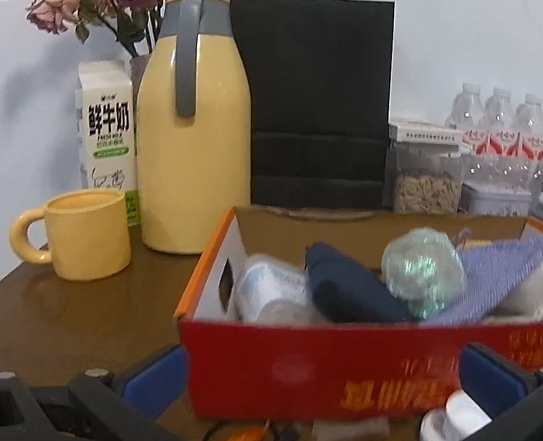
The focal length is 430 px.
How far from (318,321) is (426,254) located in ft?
0.288

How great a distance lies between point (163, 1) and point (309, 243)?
377mm

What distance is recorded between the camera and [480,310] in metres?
0.214

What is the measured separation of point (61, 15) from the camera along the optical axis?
0.452 metres

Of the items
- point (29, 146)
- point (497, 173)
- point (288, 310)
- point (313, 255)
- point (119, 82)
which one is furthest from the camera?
point (29, 146)

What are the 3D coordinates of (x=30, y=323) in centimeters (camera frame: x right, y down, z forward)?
(-22.2, 8.9, 33.4)

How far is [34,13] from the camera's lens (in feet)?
1.405

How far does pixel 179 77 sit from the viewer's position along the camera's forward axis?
1.327 feet

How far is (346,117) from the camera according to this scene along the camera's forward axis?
58.2cm

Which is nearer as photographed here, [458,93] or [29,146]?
[458,93]

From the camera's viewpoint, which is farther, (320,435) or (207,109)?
(207,109)

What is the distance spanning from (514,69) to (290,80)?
424 mm

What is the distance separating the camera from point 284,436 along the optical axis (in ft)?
0.706

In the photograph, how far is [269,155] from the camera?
0.606m

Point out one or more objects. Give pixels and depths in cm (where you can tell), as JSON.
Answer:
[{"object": "lilac cloth", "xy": [504, 272], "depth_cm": 23.8}, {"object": "black paper bag", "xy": [316, 101], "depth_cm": 58.3}, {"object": "crinkled clear bag", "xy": [421, 272]}, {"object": "yellow mug", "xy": [85, 235], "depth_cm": 40.9}, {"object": "seed jar", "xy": [427, 180], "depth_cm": 58.7}, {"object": "milk carton", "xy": [108, 132], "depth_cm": 54.4}]

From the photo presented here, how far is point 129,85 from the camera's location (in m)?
0.545

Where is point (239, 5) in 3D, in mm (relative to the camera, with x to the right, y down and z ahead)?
(-54, -310, 561)

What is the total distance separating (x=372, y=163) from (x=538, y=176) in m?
0.341
